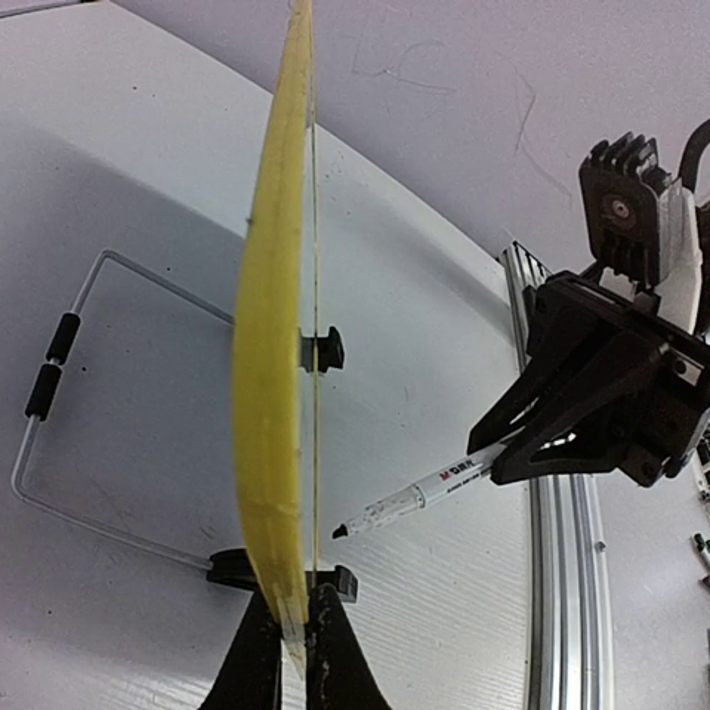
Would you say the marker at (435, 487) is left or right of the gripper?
right
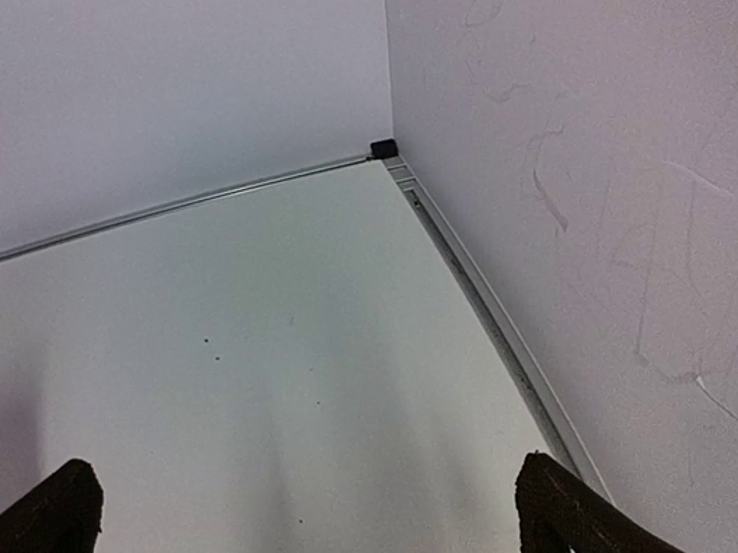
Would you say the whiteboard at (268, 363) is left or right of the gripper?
left
